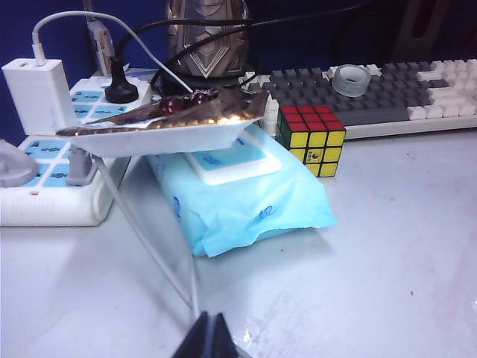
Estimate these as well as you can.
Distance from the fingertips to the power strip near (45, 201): 23 centimeters.
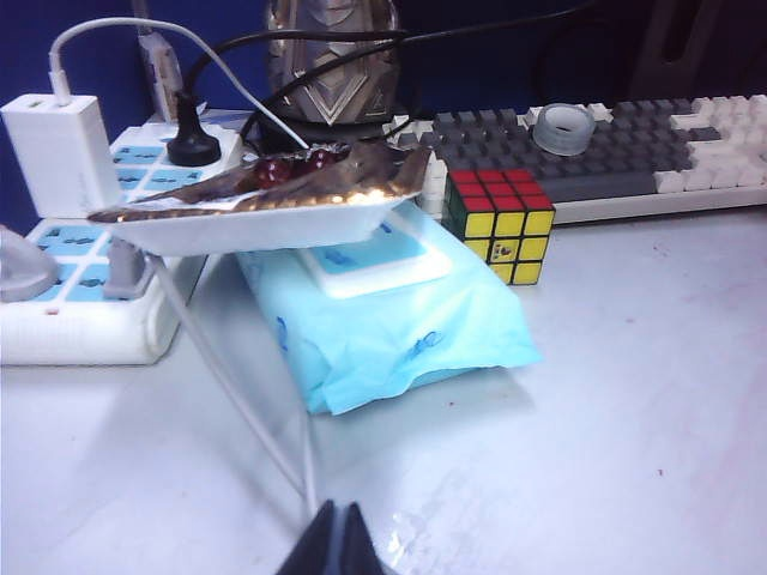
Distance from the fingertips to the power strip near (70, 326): 23 centimeters.
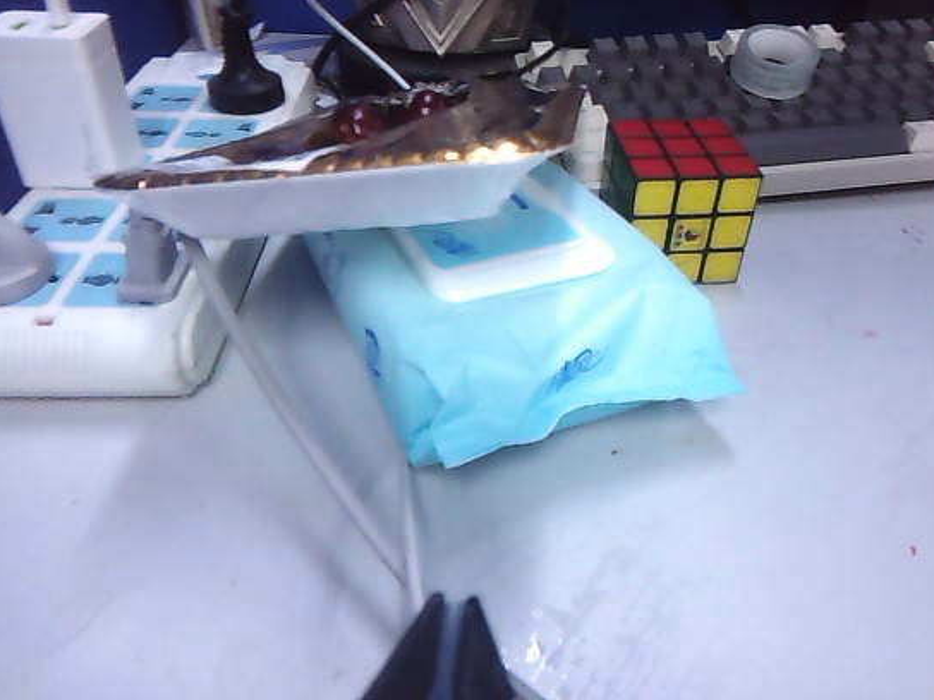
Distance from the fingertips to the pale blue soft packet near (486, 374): 14 centimeters.
